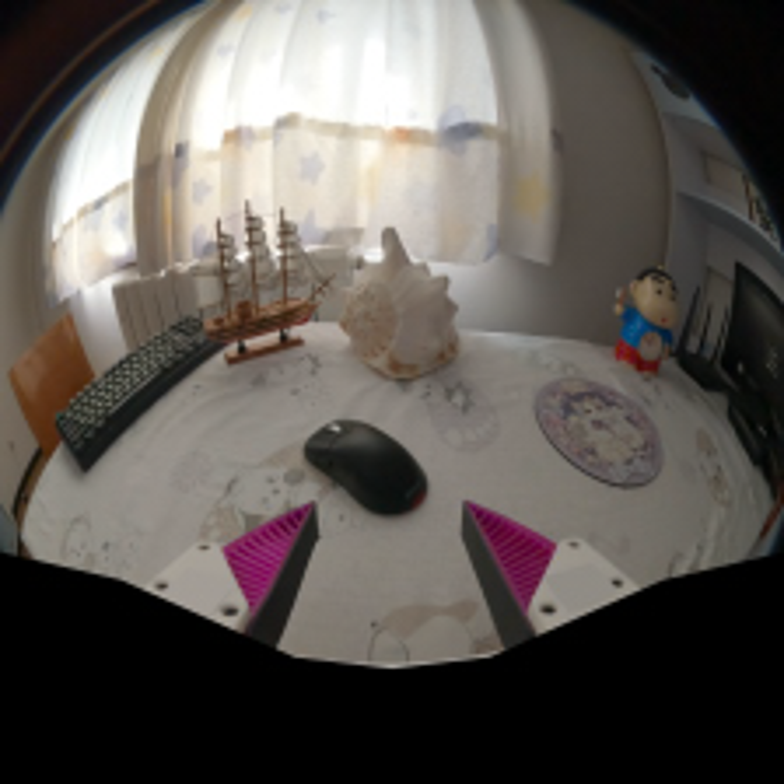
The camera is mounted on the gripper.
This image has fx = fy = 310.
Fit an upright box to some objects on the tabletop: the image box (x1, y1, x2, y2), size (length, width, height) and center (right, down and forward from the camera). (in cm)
1. black computer mouse: [304, 420, 427, 514]; [11.3, 5.5, 3.4]; [-2.5, 6.5, 26.7] cm

